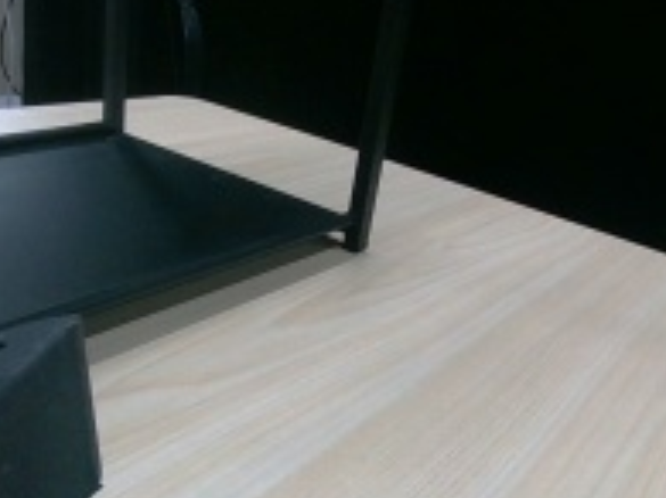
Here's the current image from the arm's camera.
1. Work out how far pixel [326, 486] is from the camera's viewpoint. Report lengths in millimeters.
Approx. 208 millimetres.
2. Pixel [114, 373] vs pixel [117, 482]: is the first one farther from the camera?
Yes.
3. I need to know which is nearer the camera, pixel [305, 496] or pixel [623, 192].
Pixel [305, 496].
